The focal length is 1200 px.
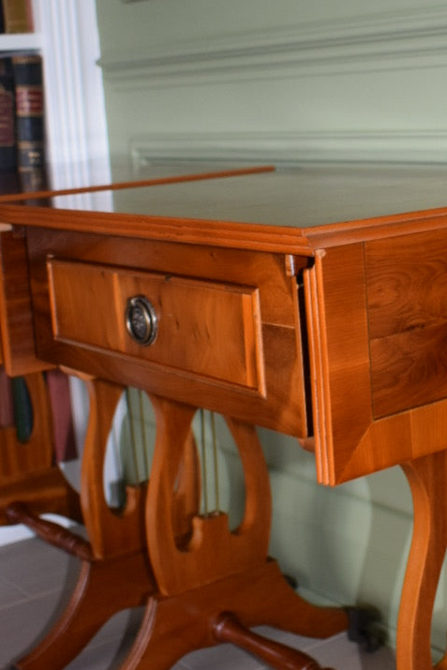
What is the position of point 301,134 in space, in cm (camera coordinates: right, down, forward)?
(12, -30, 178)

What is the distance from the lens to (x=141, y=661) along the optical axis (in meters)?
1.57

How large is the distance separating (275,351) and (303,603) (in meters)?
0.82

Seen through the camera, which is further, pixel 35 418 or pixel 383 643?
pixel 35 418

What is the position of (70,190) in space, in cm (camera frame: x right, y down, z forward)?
(-20, -19, 156)

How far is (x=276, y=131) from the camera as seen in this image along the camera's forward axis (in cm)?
183

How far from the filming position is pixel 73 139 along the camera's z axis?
223cm

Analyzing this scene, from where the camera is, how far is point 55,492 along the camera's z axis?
7.01 ft

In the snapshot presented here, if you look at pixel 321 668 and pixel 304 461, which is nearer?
pixel 321 668

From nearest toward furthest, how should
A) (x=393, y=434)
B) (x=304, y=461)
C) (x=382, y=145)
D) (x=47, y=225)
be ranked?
(x=393, y=434)
(x=47, y=225)
(x=382, y=145)
(x=304, y=461)

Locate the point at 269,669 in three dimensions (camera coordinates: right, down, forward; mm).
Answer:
(67, 484, 1745)

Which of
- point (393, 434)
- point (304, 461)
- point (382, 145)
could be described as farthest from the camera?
point (304, 461)

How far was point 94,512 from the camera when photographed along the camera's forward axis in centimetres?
171

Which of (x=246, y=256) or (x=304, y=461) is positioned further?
(x=304, y=461)

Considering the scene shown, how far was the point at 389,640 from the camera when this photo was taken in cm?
177

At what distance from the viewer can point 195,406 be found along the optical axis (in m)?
1.21

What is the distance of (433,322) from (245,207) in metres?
0.25

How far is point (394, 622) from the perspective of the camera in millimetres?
1765

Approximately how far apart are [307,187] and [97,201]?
25 cm

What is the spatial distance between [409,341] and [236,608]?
2.55 ft

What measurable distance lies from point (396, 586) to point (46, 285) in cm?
71

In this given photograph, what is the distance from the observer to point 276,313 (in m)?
1.01

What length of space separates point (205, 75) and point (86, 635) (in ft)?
2.99
